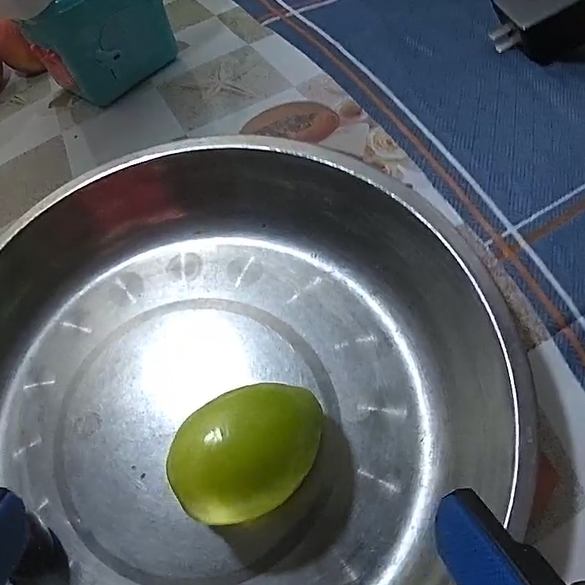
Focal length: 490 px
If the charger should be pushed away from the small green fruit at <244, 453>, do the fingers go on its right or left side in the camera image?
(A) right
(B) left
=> B
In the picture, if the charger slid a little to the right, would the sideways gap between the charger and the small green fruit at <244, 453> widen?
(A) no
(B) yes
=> B
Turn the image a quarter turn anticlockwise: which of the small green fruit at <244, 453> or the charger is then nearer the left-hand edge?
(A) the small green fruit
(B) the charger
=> B
